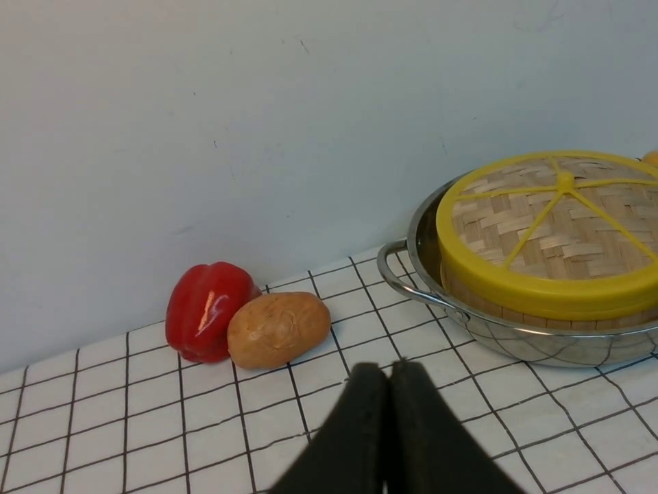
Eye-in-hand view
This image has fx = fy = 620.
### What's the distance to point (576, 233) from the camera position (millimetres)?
Point (576, 233) sits about 472 mm away.

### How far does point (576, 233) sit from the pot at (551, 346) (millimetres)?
Somewhere around 94 mm.

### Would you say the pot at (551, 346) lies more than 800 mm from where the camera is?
No.

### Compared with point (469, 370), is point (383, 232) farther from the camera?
Yes.

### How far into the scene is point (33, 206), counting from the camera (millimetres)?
Depth: 561 mm.

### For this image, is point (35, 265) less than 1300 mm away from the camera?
Yes.

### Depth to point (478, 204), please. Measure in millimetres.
531 mm from the camera.

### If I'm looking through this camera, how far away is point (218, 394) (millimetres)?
Roughly 537 mm from the viewpoint.

